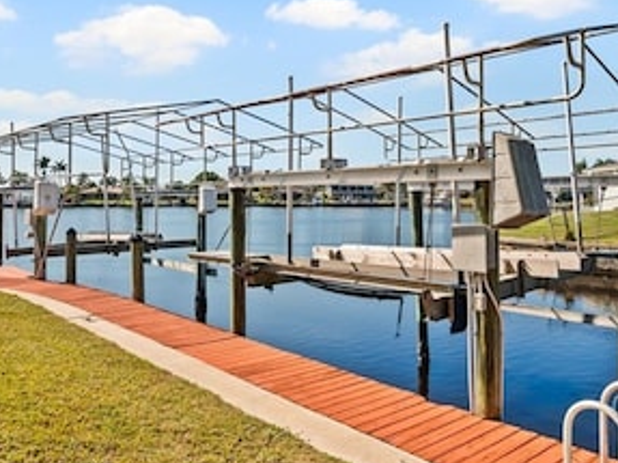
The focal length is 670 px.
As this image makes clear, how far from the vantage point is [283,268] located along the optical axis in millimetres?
12966

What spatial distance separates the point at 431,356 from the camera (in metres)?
14.3

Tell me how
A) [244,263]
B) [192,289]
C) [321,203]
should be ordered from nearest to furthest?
[244,263]
[321,203]
[192,289]

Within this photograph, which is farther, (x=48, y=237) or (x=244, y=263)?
(x=48, y=237)

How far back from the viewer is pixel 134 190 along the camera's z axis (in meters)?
19.9

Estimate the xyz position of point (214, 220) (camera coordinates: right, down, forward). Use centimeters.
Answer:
(-747, -90, 5345)

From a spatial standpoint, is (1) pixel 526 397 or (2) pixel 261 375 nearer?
(2) pixel 261 375

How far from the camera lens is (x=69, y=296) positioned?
49.2 feet

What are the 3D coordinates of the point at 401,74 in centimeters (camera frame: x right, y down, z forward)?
(139, -234, 982)

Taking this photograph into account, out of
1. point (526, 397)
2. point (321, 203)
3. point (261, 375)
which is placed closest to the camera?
point (261, 375)

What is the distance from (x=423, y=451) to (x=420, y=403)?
1.49 m

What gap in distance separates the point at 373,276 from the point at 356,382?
2.44 metres

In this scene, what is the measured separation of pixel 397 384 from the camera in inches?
482

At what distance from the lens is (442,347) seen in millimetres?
14878

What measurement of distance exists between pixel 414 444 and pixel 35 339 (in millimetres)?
5564

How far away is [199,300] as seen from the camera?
18.1m

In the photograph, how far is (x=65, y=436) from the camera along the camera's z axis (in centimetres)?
571

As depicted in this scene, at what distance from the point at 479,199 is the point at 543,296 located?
54.9ft

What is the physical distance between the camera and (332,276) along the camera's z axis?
11.4 metres

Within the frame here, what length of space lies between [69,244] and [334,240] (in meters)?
19.3

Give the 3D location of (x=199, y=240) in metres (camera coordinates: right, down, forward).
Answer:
(-3.27, 0.24, 20.25)

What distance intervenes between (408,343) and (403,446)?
8.91 metres

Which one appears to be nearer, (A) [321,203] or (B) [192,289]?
(A) [321,203]
